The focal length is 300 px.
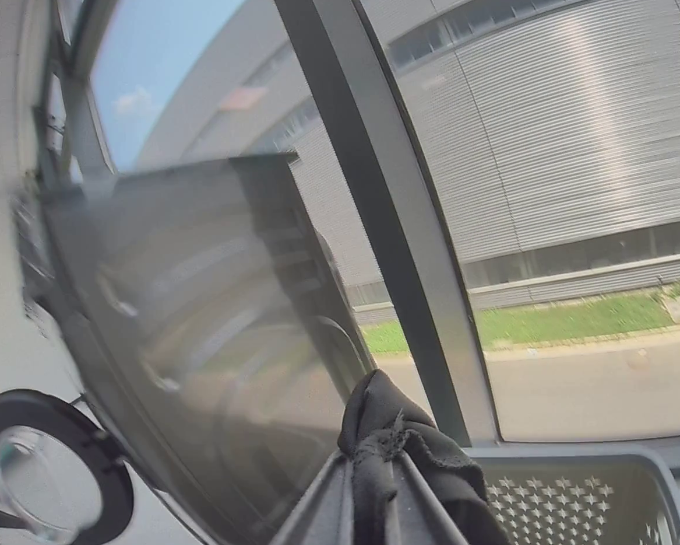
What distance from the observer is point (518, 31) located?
0.363 meters

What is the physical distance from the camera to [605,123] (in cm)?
33.9

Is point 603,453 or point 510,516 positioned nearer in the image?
point 603,453

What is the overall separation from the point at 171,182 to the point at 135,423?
26.4 cm

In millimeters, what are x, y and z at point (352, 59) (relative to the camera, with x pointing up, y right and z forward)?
(342, 13, 432)

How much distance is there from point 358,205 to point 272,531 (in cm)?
48.2

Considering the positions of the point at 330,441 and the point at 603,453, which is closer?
the point at 603,453

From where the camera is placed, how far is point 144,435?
0.247m

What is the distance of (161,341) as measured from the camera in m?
0.288

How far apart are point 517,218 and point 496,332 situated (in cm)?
24.3

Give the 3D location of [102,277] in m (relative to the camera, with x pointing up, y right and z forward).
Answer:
(-0.002, -0.230, 0.254)

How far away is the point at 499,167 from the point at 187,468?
610 millimetres

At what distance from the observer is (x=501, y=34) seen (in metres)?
0.379

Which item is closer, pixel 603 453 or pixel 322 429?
pixel 603 453

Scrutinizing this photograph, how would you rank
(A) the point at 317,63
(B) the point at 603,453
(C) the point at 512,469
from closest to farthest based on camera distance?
(B) the point at 603,453
(C) the point at 512,469
(A) the point at 317,63

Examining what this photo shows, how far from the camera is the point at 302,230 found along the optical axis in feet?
1.639

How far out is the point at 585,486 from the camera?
272mm

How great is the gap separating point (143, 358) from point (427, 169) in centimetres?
50.6

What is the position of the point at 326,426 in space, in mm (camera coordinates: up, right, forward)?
(-239, -24, 441)

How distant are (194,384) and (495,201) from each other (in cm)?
52.4

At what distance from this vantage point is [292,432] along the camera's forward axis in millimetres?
388

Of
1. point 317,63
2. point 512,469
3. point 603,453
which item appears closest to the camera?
point 603,453

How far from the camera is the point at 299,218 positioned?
0.500m
